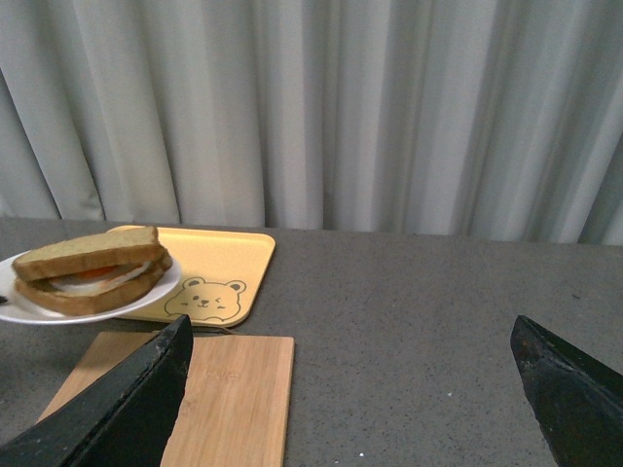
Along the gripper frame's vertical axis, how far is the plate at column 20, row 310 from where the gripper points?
Go 182 mm down.
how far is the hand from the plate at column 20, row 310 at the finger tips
408 mm in a straight line.
